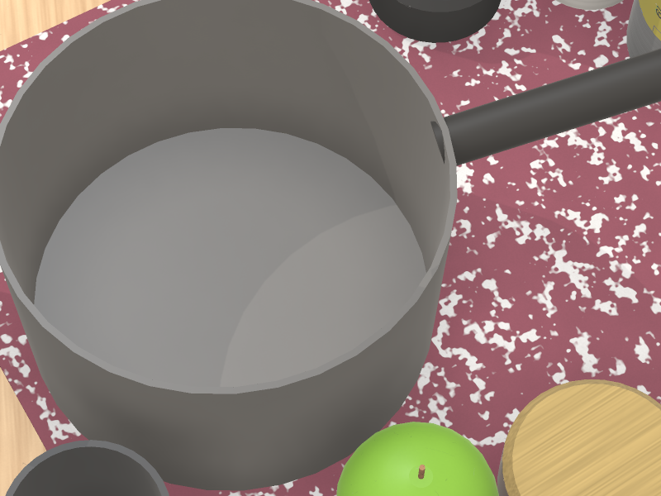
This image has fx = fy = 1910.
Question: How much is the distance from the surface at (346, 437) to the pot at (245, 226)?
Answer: 130 mm.

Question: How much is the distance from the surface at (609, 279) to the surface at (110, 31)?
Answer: 266 mm.

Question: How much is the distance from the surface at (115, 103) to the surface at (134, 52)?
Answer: 35 mm.

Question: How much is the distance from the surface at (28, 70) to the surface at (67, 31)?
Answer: 30 mm.

